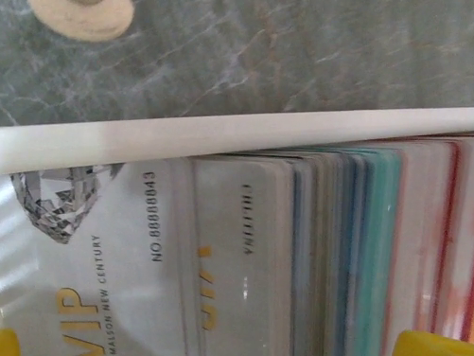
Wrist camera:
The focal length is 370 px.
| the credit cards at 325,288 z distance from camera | 0.098 m |
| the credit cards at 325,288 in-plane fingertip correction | right 0.031 m, then up 0.011 m |
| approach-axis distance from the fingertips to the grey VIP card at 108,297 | 0.014 m |
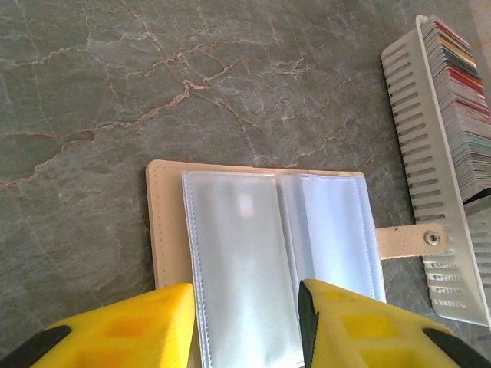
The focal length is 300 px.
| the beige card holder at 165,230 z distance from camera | 0.122 m |
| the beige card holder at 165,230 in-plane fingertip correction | left 0.033 m, then up 0.002 m |
